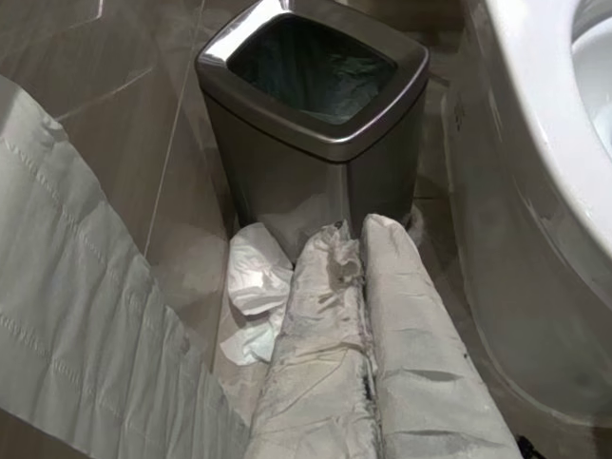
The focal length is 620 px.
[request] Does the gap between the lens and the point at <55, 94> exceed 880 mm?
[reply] nope
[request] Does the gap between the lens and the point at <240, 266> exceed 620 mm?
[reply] yep
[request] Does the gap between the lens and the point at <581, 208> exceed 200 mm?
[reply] yep
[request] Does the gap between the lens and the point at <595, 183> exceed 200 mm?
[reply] yep
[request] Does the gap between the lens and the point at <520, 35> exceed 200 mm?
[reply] yep
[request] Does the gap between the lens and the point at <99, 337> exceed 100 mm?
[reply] yep
